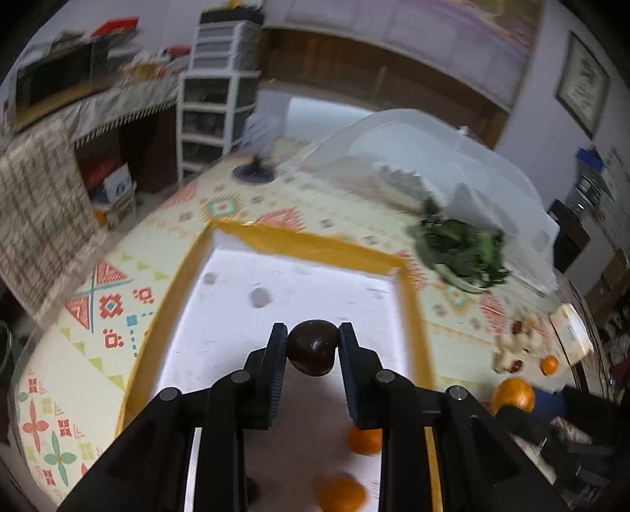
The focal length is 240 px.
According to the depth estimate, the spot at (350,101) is 1.143 m from the camera.
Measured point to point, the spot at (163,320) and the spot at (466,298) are 0.383 m apart.
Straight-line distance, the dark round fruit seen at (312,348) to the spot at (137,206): 1.689 m.
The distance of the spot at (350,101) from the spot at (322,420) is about 1.464 m.
